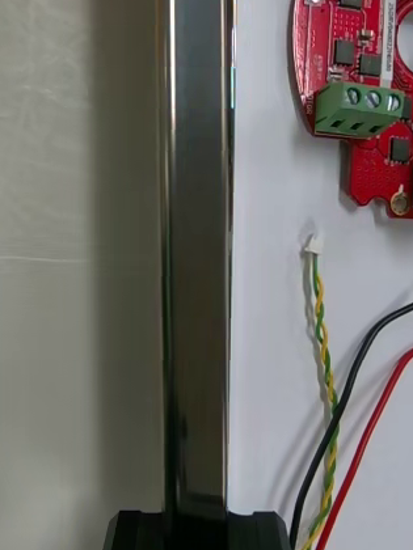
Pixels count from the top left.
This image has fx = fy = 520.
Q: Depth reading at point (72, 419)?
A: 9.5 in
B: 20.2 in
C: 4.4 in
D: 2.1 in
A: C: 4.4 in
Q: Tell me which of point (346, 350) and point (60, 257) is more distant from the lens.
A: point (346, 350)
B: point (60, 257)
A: A: point (346, 350)
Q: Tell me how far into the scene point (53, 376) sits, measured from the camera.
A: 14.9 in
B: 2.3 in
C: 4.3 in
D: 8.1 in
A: C: 4.3 in
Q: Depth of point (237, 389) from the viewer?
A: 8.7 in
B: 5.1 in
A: B: 5.1 in
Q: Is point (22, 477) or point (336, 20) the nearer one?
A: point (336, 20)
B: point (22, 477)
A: B: point (22, 477)
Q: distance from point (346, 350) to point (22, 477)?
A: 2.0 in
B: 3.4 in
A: B: 3.4 in
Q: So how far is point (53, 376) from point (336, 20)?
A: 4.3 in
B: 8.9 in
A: A: 4.3 in
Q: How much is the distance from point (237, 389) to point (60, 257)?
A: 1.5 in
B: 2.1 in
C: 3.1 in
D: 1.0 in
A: B: 2.1 in
